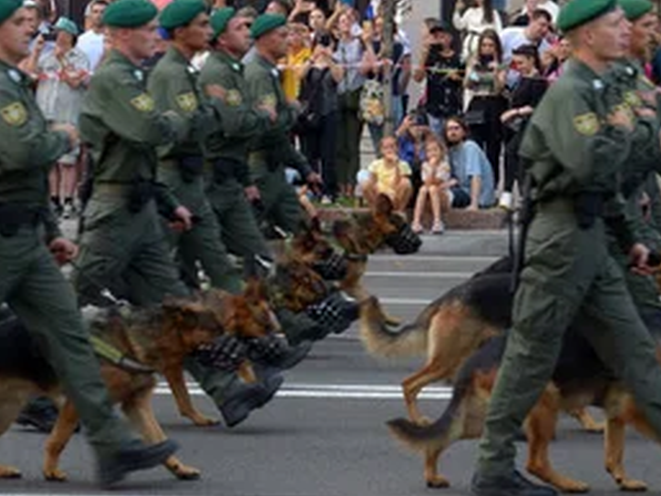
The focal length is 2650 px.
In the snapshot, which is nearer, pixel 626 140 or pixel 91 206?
pixel 626 140

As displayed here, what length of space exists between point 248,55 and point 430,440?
5.49 m

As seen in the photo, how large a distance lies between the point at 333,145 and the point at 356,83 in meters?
0.62

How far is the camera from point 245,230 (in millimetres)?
14650

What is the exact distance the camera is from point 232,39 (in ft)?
49.3

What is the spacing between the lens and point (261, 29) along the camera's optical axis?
15.6m

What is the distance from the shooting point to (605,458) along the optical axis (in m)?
11.1

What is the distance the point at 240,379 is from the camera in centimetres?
1284

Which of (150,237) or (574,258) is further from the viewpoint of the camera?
(150,237)

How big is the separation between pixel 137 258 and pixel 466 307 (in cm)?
160

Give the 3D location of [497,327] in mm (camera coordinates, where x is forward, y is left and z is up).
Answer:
(12202, -769, -367)

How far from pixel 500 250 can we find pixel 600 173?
1272 cm

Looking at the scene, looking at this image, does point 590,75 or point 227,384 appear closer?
point 590,75

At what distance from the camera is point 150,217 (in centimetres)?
1264

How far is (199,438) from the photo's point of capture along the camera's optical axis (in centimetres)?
1230

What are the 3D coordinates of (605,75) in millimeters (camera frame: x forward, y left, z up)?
(10436, -1086, 681)

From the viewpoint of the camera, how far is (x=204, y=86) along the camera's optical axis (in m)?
14.7

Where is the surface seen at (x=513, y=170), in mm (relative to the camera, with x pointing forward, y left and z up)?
(21696, -1495, 632)

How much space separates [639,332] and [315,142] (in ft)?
46.8

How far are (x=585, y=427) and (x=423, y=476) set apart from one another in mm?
1656

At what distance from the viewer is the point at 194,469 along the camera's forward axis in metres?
11.3
